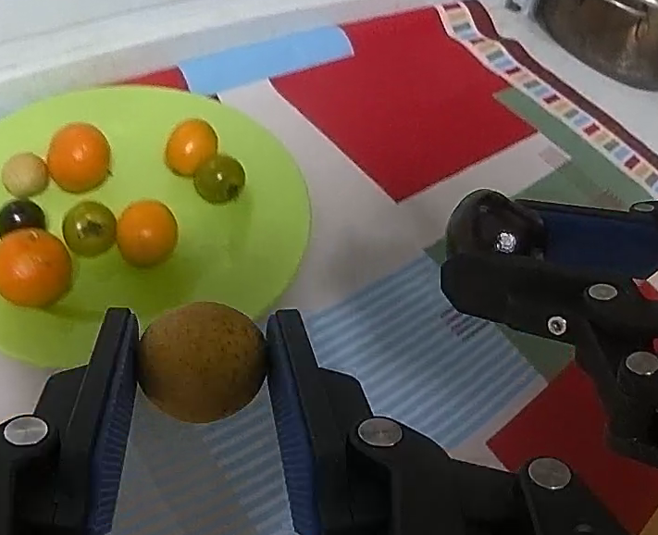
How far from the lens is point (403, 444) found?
8.4 centimetres

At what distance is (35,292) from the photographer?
0.779ft

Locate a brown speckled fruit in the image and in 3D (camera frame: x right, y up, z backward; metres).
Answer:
[202,361], at (-0.023, -0.018, -0.105)

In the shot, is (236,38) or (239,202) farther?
(236,38)

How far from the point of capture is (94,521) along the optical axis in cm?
6.8

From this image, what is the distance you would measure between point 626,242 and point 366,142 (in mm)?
264

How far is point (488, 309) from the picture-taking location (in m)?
0.15

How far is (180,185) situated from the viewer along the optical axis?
0.33 m

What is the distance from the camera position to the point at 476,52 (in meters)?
0.51

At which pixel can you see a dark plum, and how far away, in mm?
[477, 222], 156 mm

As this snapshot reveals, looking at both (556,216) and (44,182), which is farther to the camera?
(44,182)

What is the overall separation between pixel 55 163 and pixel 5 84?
88mm

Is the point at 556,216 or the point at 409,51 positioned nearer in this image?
the point at 556,216

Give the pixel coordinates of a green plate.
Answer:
(265, 146)

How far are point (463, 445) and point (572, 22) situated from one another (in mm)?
486

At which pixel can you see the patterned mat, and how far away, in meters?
[422, 118], 0.424 meters

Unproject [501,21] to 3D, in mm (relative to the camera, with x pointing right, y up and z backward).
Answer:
(206, 263, -579)

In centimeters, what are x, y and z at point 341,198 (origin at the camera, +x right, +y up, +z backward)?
(0.8, 4.2, -35.2)

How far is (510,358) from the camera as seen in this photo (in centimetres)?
29.7

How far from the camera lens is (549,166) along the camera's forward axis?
417 millimetres

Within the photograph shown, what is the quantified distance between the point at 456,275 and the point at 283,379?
67 mm
